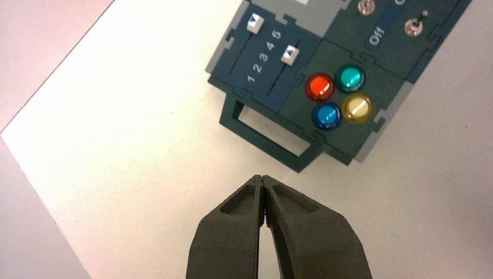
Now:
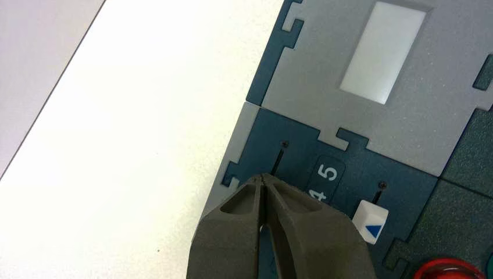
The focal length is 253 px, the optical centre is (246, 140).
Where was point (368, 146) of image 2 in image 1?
[296, 23]
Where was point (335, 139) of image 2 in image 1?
[282, 19]
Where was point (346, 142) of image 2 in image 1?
[286, 21]
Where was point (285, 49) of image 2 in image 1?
out of view
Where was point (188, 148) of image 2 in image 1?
[201, 46]
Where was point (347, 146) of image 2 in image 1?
[287, 23]
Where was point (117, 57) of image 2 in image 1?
out of view
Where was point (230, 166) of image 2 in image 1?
[230, 30]
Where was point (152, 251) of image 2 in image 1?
[168, 113]
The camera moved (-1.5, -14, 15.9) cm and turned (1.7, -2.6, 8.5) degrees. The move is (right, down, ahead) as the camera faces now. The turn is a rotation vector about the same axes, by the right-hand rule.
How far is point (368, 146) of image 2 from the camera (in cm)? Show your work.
In image 1: (296, 23)
Lens distortion: small
Without the rotation = (296, 23) rotated by (-1.7, 2.6, -8.5) degrees = (290, 24)
Parallax in y = 24 - 146 = -122 px
Pixels from centre = 24 - 140 = -116 px
Depth = (focal length * move down - pixels from centre * move ahead) / parallax = (253 * (-14) - (-116) * 15.9) / (-122) = (-3542 - (-1844.4)) / (-122) = -1697.6 / (-122) = 13.9 cm
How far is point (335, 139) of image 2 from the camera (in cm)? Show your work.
In image 1: (282, 19)
Lens distortion: small
Without the rotation = (282, 19) rotated by (-1.7, 2.6, -8.5) degrees = (276, 23)
Parallax in y = 23 - 139 = -116 px
Pixels from centre = 23 - 140 = -117 px
Depth = (focal length * move down - pixels from centre * move ahead) / parallax = (253 * (-14) - (-117) * 15.9) / (-116) = (-3542 - (-1860.3)) / (-116) = -1681.7 / (-116) = 14.5 cm
